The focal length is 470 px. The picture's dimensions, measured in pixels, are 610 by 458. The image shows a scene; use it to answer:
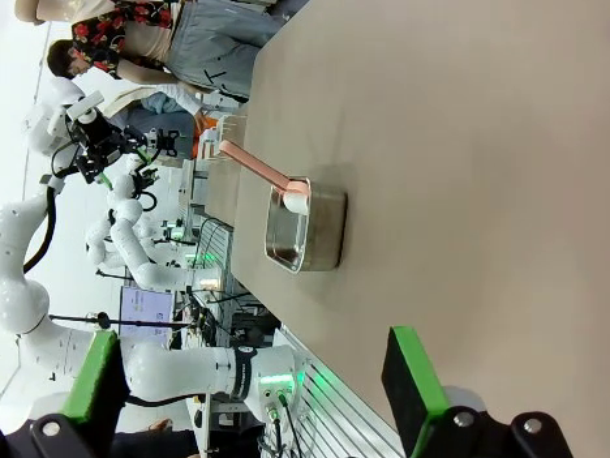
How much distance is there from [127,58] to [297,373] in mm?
1160

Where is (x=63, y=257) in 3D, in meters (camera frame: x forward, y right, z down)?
(4.546, -2.545, 0.317)

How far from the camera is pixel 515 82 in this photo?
0.34 meters

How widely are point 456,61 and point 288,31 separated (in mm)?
599

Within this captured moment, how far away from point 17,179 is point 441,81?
5.02 metres

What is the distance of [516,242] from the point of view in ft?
1.10

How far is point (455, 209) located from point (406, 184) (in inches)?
3.58

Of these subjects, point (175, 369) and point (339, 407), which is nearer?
point (339, 407)

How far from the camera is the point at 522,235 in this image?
331 mm

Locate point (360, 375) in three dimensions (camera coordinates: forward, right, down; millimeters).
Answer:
(536, 67, 171)

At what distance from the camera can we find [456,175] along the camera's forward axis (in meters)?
0.41

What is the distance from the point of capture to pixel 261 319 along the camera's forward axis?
235.1 cm

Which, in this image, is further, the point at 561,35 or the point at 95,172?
the point at 95,172

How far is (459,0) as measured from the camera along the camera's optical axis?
0.41 meters

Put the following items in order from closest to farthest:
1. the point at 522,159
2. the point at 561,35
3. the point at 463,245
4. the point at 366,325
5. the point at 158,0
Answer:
the point at 561,35 → the point at 522,159 → the point at 463,245 → the point at 366,325 → the point at 158,0

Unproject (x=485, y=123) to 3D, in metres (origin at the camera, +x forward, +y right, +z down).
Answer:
(0.378, 0.155, -0.089)

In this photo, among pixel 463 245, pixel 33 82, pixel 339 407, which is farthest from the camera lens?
pixel 33 82

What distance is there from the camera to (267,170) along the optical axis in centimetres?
64.8

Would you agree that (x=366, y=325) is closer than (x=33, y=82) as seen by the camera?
Yes

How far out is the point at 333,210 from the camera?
23.75 inches

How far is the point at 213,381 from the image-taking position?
3.347 feet

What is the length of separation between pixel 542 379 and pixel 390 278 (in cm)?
22.9

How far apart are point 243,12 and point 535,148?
1580 mm
